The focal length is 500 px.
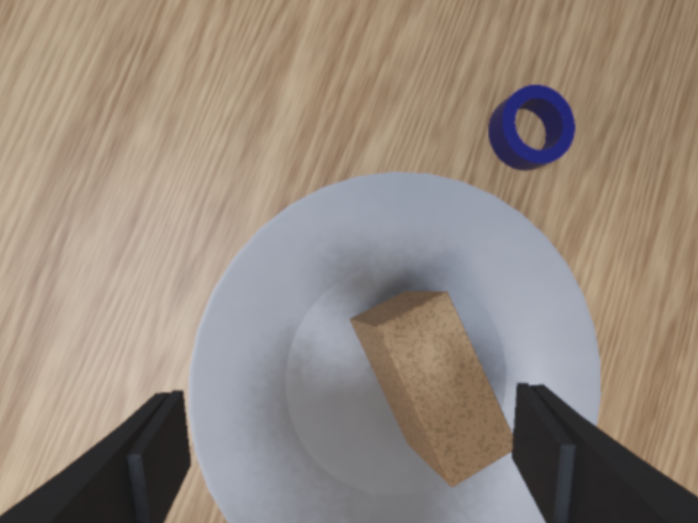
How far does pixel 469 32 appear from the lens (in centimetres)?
32.2

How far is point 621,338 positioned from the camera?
330 millimetres

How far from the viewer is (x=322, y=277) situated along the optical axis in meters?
0.288

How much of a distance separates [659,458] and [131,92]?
399 mm

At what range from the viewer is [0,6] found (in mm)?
271

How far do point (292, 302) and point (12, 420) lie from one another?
15.6 cm

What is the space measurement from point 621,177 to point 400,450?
23.2cm

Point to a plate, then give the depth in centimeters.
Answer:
(316, 388), 28.6 centimeters

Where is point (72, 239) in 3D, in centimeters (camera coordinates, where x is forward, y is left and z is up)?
(27.1, 14.9, 1.2)

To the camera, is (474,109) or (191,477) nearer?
(191,477)

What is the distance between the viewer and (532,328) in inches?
12.06

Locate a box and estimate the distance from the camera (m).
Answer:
(434,383), 0.228 m

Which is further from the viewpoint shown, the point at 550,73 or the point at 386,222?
the point at 550,73

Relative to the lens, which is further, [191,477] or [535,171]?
[535,171]

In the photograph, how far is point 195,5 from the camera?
0.954 ft

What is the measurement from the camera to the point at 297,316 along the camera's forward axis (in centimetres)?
28.6

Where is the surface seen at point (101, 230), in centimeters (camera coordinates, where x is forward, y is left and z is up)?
(27.4, 13.4, 1.7)

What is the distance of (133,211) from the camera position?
0.910 ft

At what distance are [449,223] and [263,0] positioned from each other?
17.1 cm
